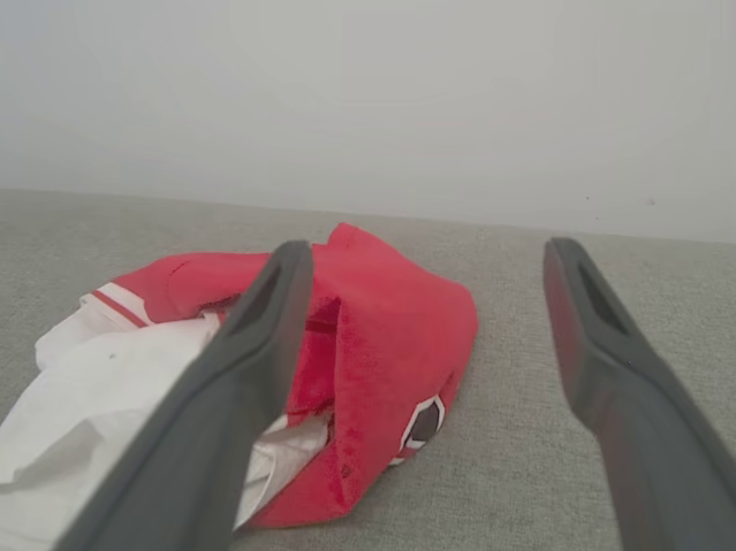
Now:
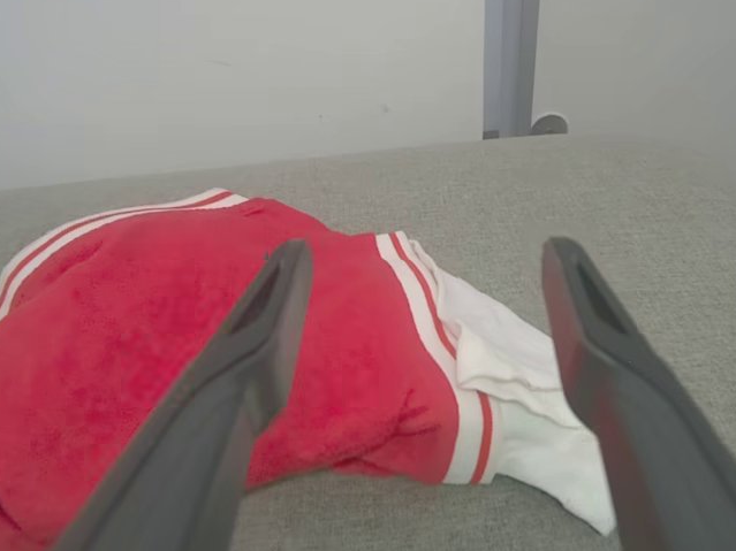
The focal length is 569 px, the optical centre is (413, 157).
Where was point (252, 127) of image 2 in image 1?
[520, 197]
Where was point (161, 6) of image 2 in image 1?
[477, 80]
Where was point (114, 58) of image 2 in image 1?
[424, 116]
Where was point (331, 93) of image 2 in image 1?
[600, 179]
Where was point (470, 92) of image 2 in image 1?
out of view
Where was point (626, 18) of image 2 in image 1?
out of view
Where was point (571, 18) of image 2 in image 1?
out of view
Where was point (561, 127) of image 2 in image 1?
out of view
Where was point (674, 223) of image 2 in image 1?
out of view
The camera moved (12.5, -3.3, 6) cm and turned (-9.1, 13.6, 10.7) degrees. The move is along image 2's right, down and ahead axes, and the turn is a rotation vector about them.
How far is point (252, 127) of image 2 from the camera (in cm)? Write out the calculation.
Same point in image 1: (520, 197)
Lens distortion: small
With the camera's turn undone = (520, 197) rotated by (9.1, -13.6, -10.7) degrees = (381, 99)
Disparity in x = 381 - 252 = 129 px
Pixels from centre = 381 - 413 = -32 px
Depth = (focal length * move right - pixels from centre * move ahead) / disparity = (569 * 12.5 - (-32) * 6) / 129 = (7112.5 - (-192)) / 129 = 7304.5 / 129 = 56.6 cm
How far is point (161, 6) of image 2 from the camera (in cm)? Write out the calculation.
Same point in image 1: (477, 80)
Lens distortion: small
With the camera's turn undone = (477, 80) rotated by (9.1, -13.6, -10.7) degrees = (317, -14)
Disparity in x = 317 - 161 = 156 px
Pixels from centre = 317 - 413 = -96 px
Depth = (focal length * move right - pixels from centre * move ahead) / disparity = (569 * 12.5 - (-96) * 6) / 156 = (7112.5 - (-576)) / 156 = 7688.5 / 156 = 49.3 cm
